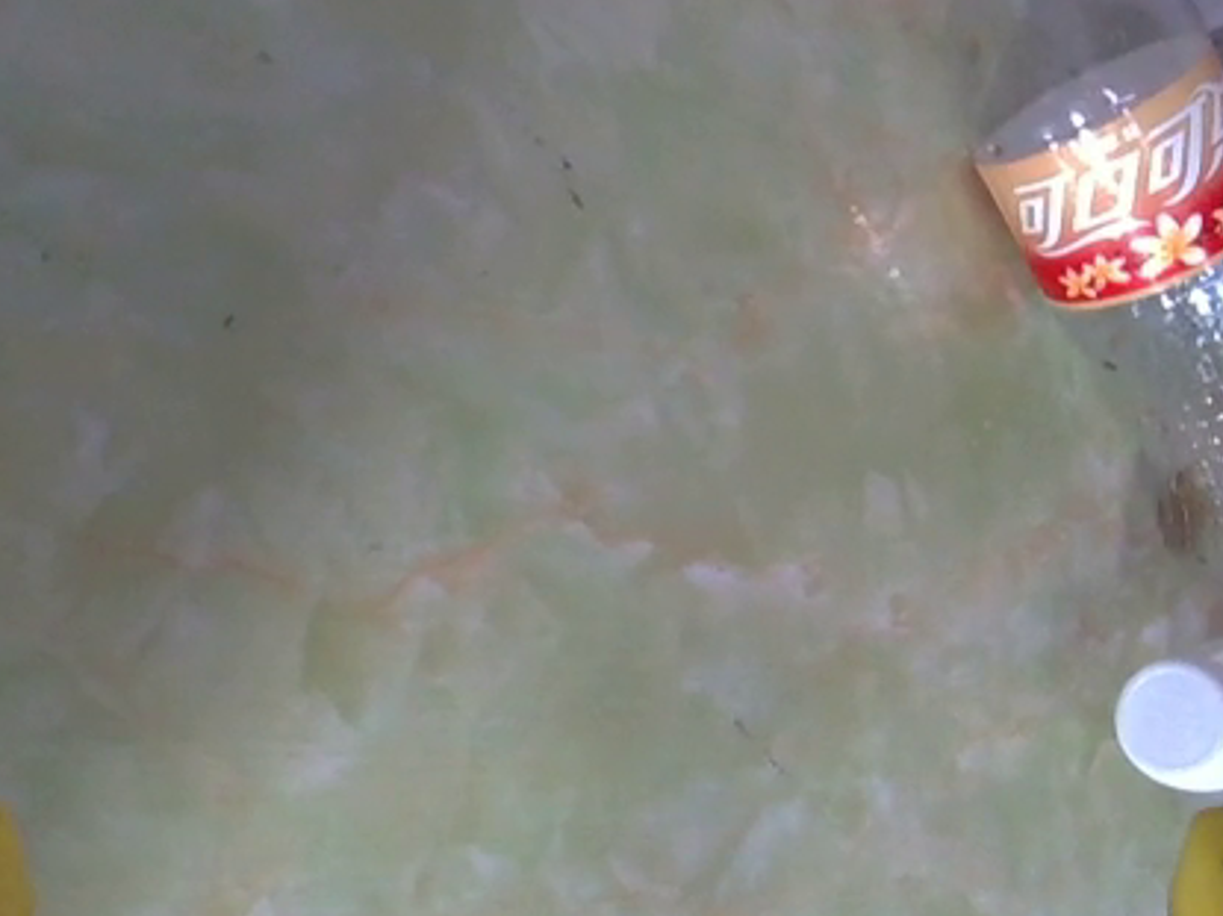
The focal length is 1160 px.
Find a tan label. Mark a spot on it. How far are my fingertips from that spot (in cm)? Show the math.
Where the fingertips would meet: pixel (596, 791), depth: about 9.5 cm
Tan label: pixel (1124, 210), depth: about 28.3 cm
Forward = object depth - fingertip depth = 28.3 - 9.5 = 18.8 cm
Right of the fingertips: about 13.2 cm
Down from the fingertips: about -8.4 cm
Straight-line distance = sqrt(forward^2 + right^2 + down^2) = sqrt(18.8^2 + 13.2^2 + (-8.4)^2) = 24.5 cm
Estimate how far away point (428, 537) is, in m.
0.200
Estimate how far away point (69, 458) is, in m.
0.167
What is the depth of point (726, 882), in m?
0.228
